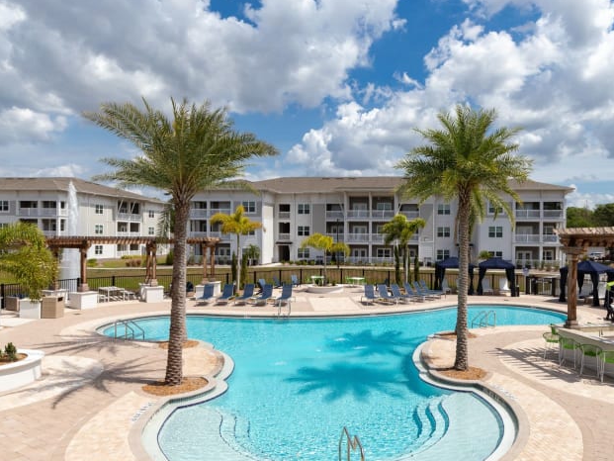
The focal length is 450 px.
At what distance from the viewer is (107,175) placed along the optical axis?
16313 mm

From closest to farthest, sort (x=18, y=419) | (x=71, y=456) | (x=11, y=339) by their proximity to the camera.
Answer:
1. (x=71, y=456)
2. (x=18, y=419)
3. (x=11, y=339)

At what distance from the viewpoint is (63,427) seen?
31.9 ft

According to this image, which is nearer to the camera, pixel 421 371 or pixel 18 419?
pixel 18 419

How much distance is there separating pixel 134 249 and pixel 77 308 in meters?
48.3

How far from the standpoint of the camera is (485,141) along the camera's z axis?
14283mm

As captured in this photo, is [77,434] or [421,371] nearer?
[77,434]

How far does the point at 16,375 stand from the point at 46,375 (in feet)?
3.73

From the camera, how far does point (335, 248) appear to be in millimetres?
41378

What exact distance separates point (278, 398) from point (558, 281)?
2400 centimetres

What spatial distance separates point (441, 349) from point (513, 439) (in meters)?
7.27

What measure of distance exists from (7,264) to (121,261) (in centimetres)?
4869

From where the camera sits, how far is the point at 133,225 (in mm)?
71257

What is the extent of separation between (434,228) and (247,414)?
137 ft

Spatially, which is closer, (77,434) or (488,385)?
(77,434)

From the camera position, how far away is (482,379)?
470 inches

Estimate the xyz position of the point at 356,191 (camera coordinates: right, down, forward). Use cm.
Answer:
(607, -448, 5278)

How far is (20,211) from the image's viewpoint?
60765 millimetres

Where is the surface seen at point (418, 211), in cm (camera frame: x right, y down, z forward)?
(1268, -210, 4928)

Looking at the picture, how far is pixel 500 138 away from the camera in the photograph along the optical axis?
47.4 feet

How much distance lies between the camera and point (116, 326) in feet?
65.2

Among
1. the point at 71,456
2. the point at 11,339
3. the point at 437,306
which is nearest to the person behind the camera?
the point at 71,456

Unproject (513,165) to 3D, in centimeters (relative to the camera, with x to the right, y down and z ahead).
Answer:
(720, -224, 1494)
